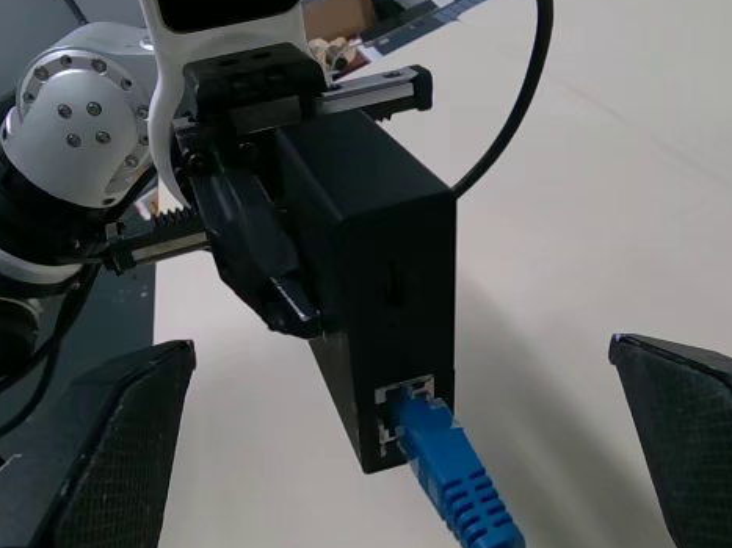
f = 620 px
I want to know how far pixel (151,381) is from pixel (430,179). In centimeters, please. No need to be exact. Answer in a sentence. Pixel (430,179) lies at a distance from pixel (151,381) of about 6 centimeters.
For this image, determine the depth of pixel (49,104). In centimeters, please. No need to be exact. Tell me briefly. The distance between the lens and pixel (49,104) is 23 centimeters.
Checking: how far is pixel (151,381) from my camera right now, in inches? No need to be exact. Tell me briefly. The z-distance from the camera to pixel (151,381) is 3 inches.
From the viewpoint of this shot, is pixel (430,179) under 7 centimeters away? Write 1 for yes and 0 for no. 0
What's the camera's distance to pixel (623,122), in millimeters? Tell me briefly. Pixel (623,122) appears at a camera distance of 451 millimeters.
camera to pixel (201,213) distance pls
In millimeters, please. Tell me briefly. The distance from the camera to pixel (201,213) is 147 millimeters.
